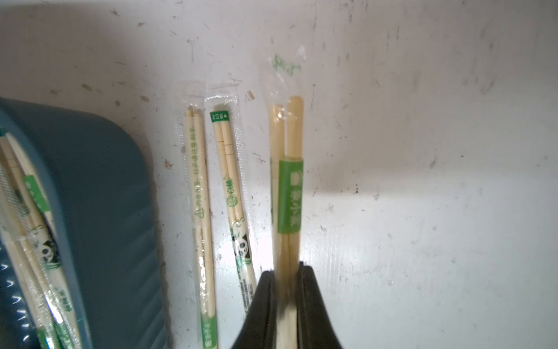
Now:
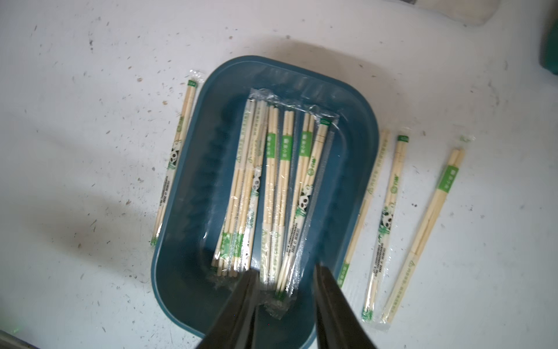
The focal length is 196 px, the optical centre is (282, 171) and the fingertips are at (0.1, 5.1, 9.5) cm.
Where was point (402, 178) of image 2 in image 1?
[242, 178]
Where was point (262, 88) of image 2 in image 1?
out of view
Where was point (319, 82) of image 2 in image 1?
out of view
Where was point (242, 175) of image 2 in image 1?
[15, 252]
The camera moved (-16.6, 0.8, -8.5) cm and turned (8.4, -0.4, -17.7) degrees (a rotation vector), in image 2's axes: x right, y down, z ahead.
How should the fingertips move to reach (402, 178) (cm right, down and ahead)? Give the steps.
Match in image 1: (242, 178)
Lens distortion: small
Without the rotation = (242, 178) rotated by (-8.4, 0.4, 17.7) degrees = (238, 194)
Shift in x = 238 − 402 = -164 px
Pixels from centre = 238 − 282 = -44 px
Depth = (focal length × move right − pixels from centre × move ahead) / shift = (196 × (-16.6) − (-44) × (-8.5)) / (-164) = (-3253.6 − 374) / (-164) = -3627.6 / (-164) = 22.1 cm
Right of the camera = (x − centre x) × depth / focal length = (402 − 282) × 22.1 / 196 = 13.5 cm
Down from the camera = (y − centre y) × depth / focal length = (178 − 171) × 22.1 / 196 = 0.8 cm
From the fingertips = (right, down, depth) − fingertips = (13.5, 0.8, 22.1) − (0.1, 5.1, 9.5) = (13.4, -4.3, 12.6) cm
Between the fingers? no
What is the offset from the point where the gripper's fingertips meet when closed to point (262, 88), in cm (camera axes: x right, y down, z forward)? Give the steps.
Match in image 1: out of view, so can't triangulate
Depth ≈ 21.1 cm
Right of the camera ≈ -2.2 cm
Down from the camera ≈ -8.3 cm
From the fingertips = (right, down, depth) − fingertips = (-2.2, -8.3, 21.1) − (0.1, 5.1, 9.5) = (-2.3, -13.4, 11.6) cm
Between the fingers? no
